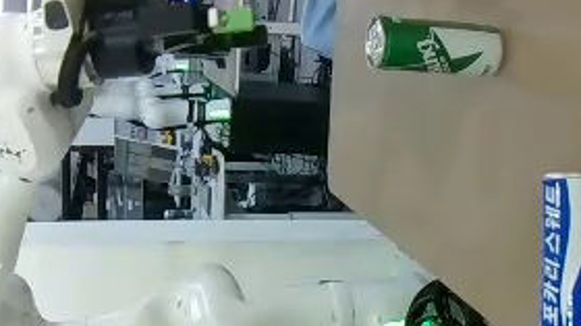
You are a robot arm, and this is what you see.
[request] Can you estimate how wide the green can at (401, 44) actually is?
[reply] ~5.1 cm.
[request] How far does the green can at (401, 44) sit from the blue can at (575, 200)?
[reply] ~25.2 cm.
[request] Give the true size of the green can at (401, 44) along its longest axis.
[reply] ~13.8 cm.
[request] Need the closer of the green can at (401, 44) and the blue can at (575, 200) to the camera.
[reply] The blue can.
